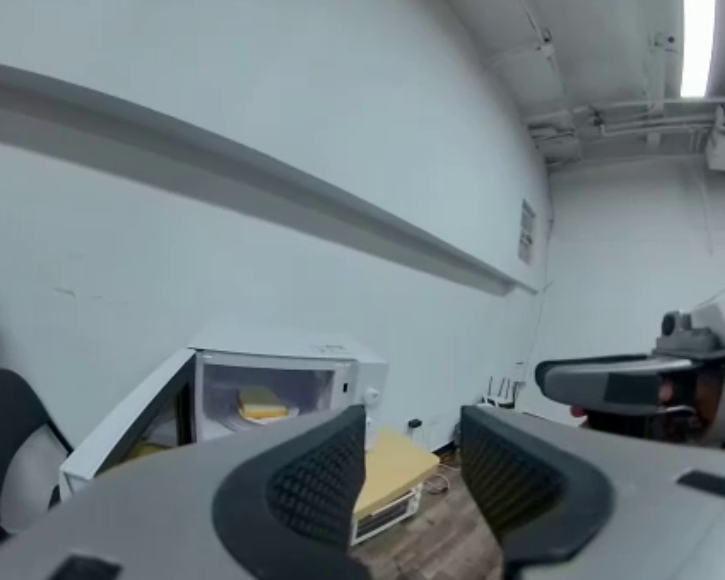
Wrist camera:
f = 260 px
distance from camera to the point at (262, 396)? -> Seen from the camera, the point at (262, 396) lies at a depth of 68.9 cm.
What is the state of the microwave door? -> Wide open
Who's farther from the camera here, the point at (635, 281) or the point at (281, 384)? -> As for the point at (635, 281) and the point at (281, 384), the farther away is the point at (635, 281).
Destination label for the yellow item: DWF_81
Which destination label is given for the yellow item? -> The destination label for the yellow item is DWF_81.
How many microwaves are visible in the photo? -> There is one microwave visible.
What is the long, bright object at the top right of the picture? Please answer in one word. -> Light
Which is nearer to the camera, would you say: the microwave at (279, 389) or the point at (527, 67)? -> Comparing the microwave at (279, 389) with the point at (527, 67), the nearer to the camera is the microwave at (279, 389).
